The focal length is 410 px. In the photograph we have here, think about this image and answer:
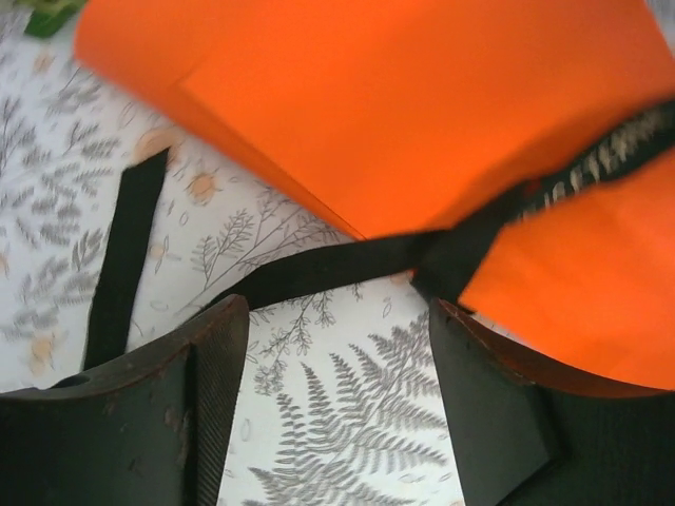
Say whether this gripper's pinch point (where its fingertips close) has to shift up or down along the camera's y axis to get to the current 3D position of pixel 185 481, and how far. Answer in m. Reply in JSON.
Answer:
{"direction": "down", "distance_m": 0.032}

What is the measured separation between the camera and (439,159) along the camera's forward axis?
0.216 m

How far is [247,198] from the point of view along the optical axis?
0.846 feet

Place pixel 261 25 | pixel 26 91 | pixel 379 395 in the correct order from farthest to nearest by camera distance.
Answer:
pixel 26 91, pixel 379 395, pixel 261 25

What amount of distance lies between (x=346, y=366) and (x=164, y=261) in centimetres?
12.9

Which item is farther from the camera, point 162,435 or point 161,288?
point 161,288

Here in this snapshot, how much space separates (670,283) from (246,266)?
9.09 inches

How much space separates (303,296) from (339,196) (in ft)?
0.232

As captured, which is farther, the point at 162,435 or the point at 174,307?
the point at 174,307

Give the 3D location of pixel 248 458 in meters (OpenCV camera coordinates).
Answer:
(-0.050, 0.120, 0.241)

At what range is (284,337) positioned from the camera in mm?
249

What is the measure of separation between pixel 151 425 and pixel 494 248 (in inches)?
7.18

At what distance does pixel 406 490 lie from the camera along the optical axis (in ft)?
0.785

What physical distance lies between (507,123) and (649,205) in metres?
0.086

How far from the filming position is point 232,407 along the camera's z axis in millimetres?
129

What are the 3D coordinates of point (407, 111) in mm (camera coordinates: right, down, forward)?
(39, -75, 216)

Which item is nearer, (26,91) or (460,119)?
(460,119)

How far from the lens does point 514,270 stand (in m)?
0.210

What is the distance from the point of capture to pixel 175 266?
0.254 meters

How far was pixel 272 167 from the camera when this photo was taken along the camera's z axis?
0.212m

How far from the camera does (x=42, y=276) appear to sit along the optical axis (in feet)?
0.831

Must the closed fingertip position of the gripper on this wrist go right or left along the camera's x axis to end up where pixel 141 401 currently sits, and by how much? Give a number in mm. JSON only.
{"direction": "left", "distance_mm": 34}

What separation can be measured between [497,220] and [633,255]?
0.255 feet

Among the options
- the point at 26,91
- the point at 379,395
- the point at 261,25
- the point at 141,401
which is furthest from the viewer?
the point at 26,91

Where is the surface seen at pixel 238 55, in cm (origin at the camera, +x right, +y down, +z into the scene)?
(-4.6, -9.7, 20.1)

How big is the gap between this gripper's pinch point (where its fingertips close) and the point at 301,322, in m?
0.105

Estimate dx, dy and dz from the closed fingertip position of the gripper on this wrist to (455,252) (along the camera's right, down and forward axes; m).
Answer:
(0.059, -0.019, 0.056)
